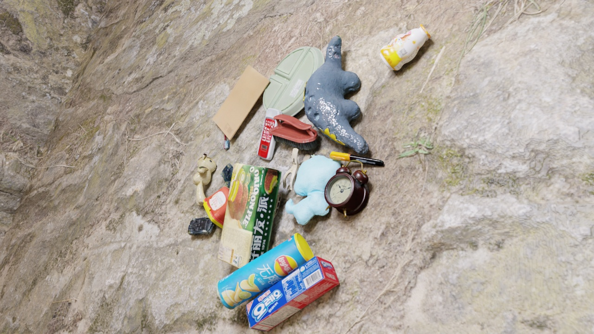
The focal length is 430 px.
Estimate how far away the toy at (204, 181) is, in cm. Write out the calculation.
Opposite edges: (212, 159), (196, 202)
Physical size across the view ~ 13.4 cm
Apparent size = sqrt((212 - 196)**2 + (202 - 159)**2) = 46 px
Distance = focal length * physical size / apparent size = 430 * 13.4 / 46 = 125.3 cm
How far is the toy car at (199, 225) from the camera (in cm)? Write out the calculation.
Opposite edges: (188, 227), (215, 226)
Physical size across the view ~ 7.6 cm
Apparent size = sqrt((215 - 188)**2 + (227 - 226)**2) = 27 px
Distance = focal length * physical size / apparent size = 430 * 7.6 / 27 = 121.0 cm
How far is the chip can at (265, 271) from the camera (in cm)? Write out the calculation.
Opposite edges: (220, 299), (308, 244)
Physical size across the view ~ 22.2 cm
Apparent size = sqrt((308 - 220)**2 + (299 - 244)**2) = 104 px
Distance = focal length * physical size / apparent size = 430 * 22.2 / 104 = 91.8 cm
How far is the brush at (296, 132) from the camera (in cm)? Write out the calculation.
Opposite edges: (270, 129), (317, 146)
Physical size across the view ~ 12.5 cm
Apparent size = sqrt((317 - 270)**2 + (146 - 129)**2) = 50 px
Distance = focal length * physical size / apparent size = 430 * 12.5 / 50 = 107.5 cm
